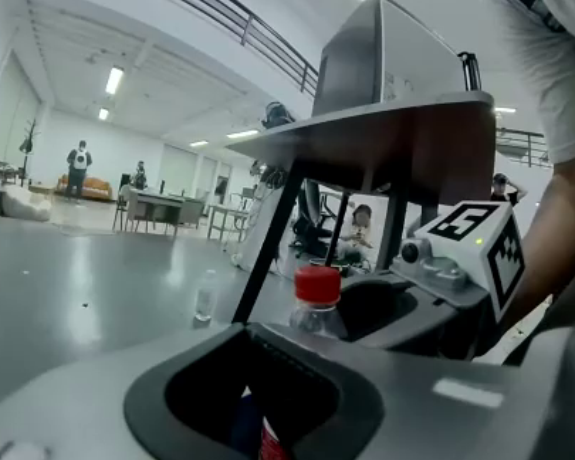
Of the two, the point at column 172, row 154 and the small bottle located at column 205, row 294, the farther is the point at column 172, row 154.
The camera sees the point at column 173, row 244 at a depth of 6.8 feet.
Measured from the camera, the farther of the point at column 182, row 53 and the point at column 233, row 53 is the point at column 233, row 53.
The depth at the point at column 247, row 85 is 9.4 feet.
From the lens, the point at column 322, row 27 is about 13.0 feet away.
